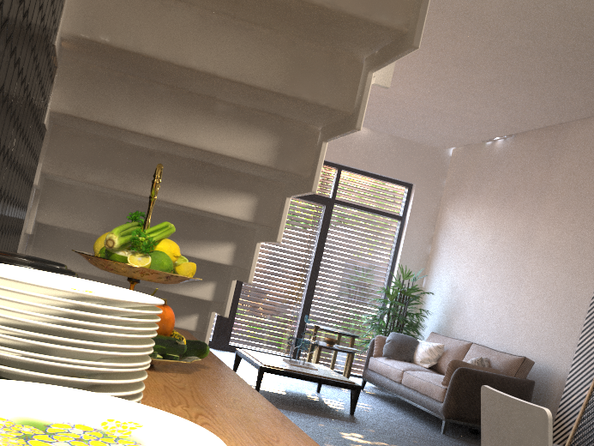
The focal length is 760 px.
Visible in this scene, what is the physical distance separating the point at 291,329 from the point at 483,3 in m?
6.09

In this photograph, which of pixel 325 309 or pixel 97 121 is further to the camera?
pixel 325 309

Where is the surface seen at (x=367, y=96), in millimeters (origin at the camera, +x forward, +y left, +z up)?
(2212, -200, 362)

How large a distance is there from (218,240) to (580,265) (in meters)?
5.86

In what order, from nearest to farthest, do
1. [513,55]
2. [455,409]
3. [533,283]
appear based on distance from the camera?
[513,55] < [455,409] < [533,283]

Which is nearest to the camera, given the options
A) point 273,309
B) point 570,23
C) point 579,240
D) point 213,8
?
point 213,8

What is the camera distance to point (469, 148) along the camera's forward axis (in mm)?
10816

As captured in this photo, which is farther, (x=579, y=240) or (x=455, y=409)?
(x=579, y=240)

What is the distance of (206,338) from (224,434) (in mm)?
2497

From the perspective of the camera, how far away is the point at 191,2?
2.09m

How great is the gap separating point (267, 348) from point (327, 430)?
14.7ft

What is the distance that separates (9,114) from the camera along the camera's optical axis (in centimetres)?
136

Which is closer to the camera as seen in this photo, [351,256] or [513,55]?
[513,55]

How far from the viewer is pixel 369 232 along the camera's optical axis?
437 inches

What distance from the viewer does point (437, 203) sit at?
11220mm

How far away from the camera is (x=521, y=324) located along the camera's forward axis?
8.63 metres

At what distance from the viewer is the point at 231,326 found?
10425 mm

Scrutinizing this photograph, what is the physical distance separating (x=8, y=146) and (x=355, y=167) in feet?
31.3

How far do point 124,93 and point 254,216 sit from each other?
0.68m

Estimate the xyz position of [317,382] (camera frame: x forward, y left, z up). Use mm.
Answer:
(7284, -196, -1530)

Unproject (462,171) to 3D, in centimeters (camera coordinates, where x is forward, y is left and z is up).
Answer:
(1084, -230, 72)

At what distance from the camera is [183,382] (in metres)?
1.44

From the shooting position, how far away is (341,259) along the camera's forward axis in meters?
11.0
